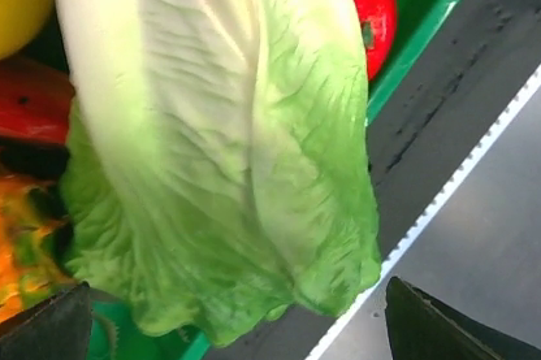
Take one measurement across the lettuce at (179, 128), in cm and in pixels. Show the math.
True size: about 10.6 cm
Endpoints: (68, 132), (365, 122)
Apparent size = sqrt((365 - 68)^2 + (132 - 122)^2) = 297 px
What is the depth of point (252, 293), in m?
0.19
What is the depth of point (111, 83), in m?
0.14
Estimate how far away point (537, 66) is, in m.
0.37
